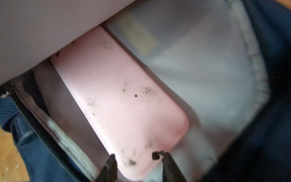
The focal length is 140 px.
the depth at pixel [87, 177]?
A: 0.204 metres
B: 0.130 metres

B

Distance of pixel [233, 7] from the lens?
A: 0.175 metres
B: 0.112 metres
C: 0.274 metres

A

From the camera, how far is the pink case seen at [118, 99]?
A: 0.027 metres
B: 0.048 metres
C: 0.085 metres
D: 0.153 metres

D

How far is pixel [18, 160] from me, looking through this camera?
A: 0.209 metres
B: 0.058 metres
C: 0.110 metres
D: 0.397 metres

A

How much distance separates the camera from pixel [4, 169]?
A: 0.207 metres
B: 0.369 metres
C: 1.171 metres
D: 0.657 metres

A

the depth at pixel [182, 63]?
A: 0.032 metres
B: 0.172 metres
C: 0.098 metres
D: 0.056 metres

B

